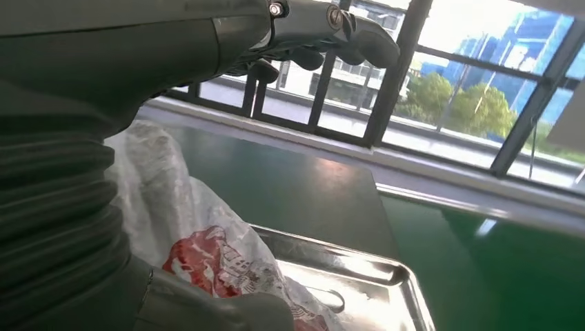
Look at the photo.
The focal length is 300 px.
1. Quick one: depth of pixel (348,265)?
27.5 centimeters
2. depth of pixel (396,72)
281.4 centimeters
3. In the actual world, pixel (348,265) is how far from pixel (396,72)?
288.0 centimeters
